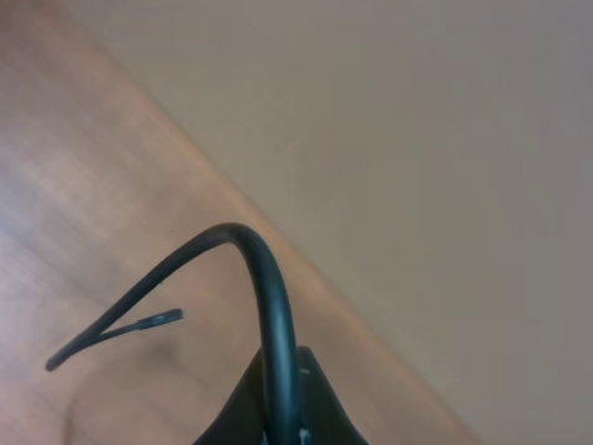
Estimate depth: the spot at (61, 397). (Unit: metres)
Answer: about 0.321 m
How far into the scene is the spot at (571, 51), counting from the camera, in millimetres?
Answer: about 342 mm
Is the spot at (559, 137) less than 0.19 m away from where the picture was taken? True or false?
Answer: false
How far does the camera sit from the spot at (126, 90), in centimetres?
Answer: about 52.1 cm
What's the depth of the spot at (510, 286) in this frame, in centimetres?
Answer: about 48.3 cm
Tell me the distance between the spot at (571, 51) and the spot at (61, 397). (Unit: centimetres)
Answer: about 51.6 cm
